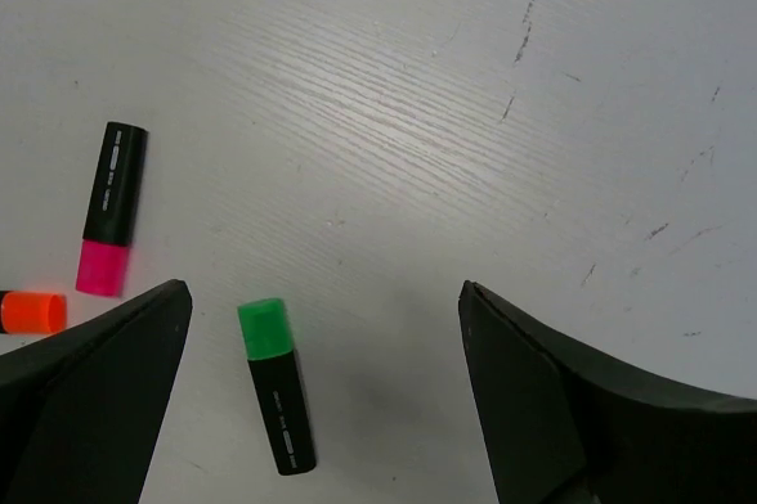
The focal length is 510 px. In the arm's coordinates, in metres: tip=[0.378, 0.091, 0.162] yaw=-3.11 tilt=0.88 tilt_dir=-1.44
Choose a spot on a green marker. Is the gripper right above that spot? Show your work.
Green marker: pixel (263, 319)
Going straight down, the gripper lands at: (365, 261)
Offset right in the picture ~ -0.057 m
Offset up in the picture ~ -0.034 m
Picture right, in the arm's axes = (cos(yaw), sin(yaw)) = (cos(-3.11), sin(-3.11)) = (-1.000, -0.032)
Picture up, in the arm's axes = (-sin(yaw), cos(yaw)) = (0.032, -1.000)
Move = offset right * picture right + offset up * picture up = -0.057 * (-1.000, -0.032) + (-0.034) * (0.032, -1.000) = (0.056, 0.036) m
Target = tip + move = (0.378, 0.091) + (0.056, 0.036) = (0.434, 0.127) m
Length of the move = sqrt(0.056**2 + 0.036**2) = 0.067 m
Lined up (within 0.02 m)? 0.067 >= 0.02, so no
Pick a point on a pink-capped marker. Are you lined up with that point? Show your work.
Pink-capped marker: pixel (117, 183)
Going straight down, the gripper lands at: (365, 261)
Offset right in the picture ~ -0.147 m
Offset up in the picture ~ 0.045 m
Picture right, in the arm's axes = (cos(yaw), sin(yaw)) = (cos(-3.11), sin(-3.11)) = (-1.000, -0.032)
Picture up, in the arm's axes = (-sin(yaw), cos(yaw)) = (0.032, -1.000)
Move = offset right * picture right + offset up * picture up = -0.147 * (-1.000, -0.032) + 0.045 * (0.032, -1.000) = (0.148, -0.040) m
Target = tip + move = (0.378, 0.091) + (0.148, -0.040) = (0.526, 0.051) m
Length of the move = sqrt(0.148**2 + (-0.040)**2) = 0.153 m
Lined up (within 0.02 m)? 0.153 >= 0.02, so no
